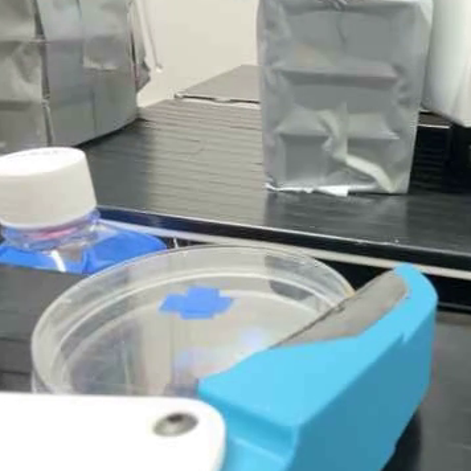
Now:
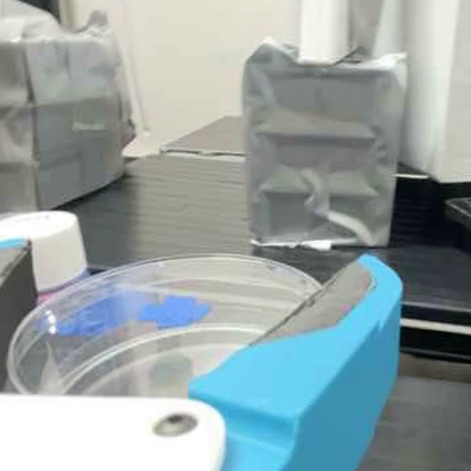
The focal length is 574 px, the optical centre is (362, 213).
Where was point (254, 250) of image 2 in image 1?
[269, 195]
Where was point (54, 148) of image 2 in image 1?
[65, 87]
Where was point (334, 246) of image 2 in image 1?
[351, 192]
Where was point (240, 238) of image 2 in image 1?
[254, 183]
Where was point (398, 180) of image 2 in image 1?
[420, 124]
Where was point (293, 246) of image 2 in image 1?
[309, 191]
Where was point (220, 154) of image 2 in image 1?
[236, 101]
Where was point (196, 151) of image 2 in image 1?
[212, 98]
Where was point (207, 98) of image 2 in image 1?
[224, 47]
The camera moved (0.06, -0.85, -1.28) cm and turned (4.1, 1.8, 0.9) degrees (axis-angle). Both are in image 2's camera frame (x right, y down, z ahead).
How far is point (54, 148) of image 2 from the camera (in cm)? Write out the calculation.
Same point in image 1: (65, 87)
Lens distortion: too large to triangulate
Depth ≈ 39.8 cm
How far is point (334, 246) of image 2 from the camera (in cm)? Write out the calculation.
Same point in image 1: (351, 192)
Lens distortion: small
Without the rotation = (351, 192) rotated by (-4.1, -1.8, -0.9) degrees = (333, 233)
Parallax in y = 233 - 246 = -13 px
Pixels from centre = 233 - 213 = 20 px
Depth = (focal length × move down - pixels from centre × move ahead) / parallax = (574 × (-0.85) - 20 × (-1.28)) / (-13) = (-487.9 - (-25.6)) / (-13) = -462.3 / (-13) = 35.6 cm
